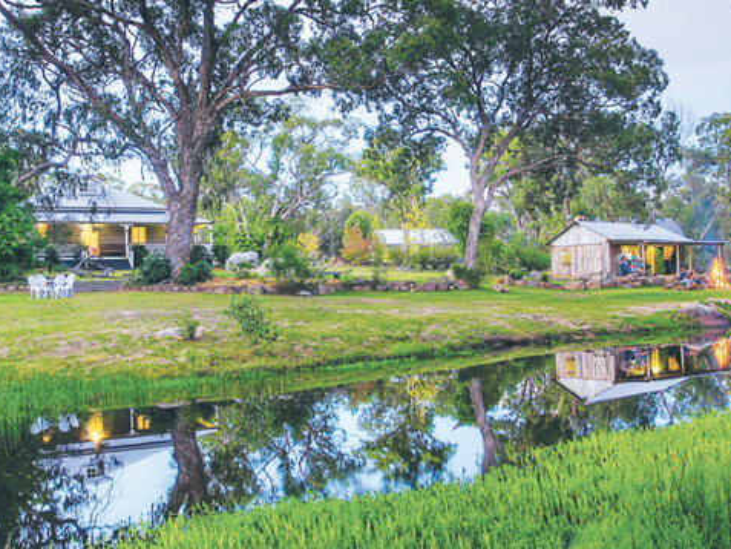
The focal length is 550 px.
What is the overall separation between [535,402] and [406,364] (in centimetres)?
367

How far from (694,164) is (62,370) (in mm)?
60766

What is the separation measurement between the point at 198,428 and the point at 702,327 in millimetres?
15131

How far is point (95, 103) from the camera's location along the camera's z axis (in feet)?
70.8

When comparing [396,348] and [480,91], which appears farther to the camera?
[480,91]

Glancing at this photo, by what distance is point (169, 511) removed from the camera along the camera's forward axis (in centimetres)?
458

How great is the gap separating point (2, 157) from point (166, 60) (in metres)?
7.41

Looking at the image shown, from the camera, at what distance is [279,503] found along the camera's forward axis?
4123 millimetres

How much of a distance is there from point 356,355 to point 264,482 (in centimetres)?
630

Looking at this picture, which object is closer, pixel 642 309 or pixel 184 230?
pixel 642 309

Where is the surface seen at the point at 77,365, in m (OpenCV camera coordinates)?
(-5.03, 1.59, 9.46)

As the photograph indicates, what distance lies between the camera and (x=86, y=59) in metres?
22.6

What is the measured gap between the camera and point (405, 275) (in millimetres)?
38162

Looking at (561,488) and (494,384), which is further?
(494,384)

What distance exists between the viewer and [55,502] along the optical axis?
4725mm

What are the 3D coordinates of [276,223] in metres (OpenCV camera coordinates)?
(-6.66, -3.84, 41.12)

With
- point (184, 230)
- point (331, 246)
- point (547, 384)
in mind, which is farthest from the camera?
point (331, 246)

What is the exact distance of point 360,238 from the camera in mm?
60867

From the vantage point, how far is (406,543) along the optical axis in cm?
325

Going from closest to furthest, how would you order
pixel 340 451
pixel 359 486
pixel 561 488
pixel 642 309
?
pixel 561 488, pixel 359 486, pixel 340 451, pixel 642 309

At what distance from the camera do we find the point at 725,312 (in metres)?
17.7

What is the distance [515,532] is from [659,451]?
1962 mm

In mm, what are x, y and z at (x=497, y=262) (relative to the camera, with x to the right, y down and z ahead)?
(10089, -882, 42787)
